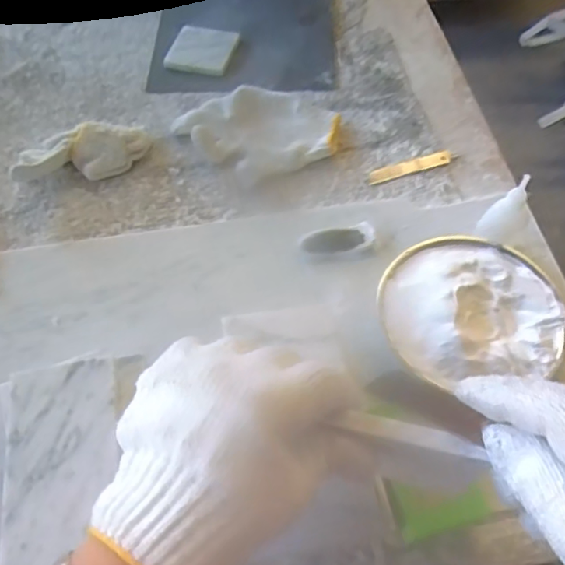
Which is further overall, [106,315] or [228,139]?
[228,139]

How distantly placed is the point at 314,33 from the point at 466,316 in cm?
43.5

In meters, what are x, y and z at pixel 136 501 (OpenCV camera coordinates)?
(-0.059, 0.089, 0.231)

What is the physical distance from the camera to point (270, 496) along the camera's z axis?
0.771 feet

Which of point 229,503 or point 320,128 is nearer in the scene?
point 229,503

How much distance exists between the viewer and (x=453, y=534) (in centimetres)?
40.7

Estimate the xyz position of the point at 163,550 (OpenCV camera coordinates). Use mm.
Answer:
(-46, 104, 220)

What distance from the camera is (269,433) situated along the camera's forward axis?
0.23 meters

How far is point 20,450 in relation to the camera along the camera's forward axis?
389mm

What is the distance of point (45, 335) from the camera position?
1.623 feet

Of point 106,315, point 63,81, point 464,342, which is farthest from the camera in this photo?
point 63,81

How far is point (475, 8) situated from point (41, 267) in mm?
1849

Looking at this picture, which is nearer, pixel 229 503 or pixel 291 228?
pixel 229 503

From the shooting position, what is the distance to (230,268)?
520 millimetres

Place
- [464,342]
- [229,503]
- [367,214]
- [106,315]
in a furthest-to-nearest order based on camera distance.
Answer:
[367,214] > [106,315] > [464,342] > [229,503]

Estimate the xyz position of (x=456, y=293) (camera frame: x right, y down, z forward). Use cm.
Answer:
(14.0, 0.8, 45.7)

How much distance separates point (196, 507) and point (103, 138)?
1.489ft

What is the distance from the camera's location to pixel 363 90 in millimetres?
668

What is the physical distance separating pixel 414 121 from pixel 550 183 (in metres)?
1.23

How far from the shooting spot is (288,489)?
24.1 cm

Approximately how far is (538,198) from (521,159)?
0.420ft

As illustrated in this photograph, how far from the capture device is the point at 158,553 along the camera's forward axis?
21.9cm

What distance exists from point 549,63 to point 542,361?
1760 millimetres
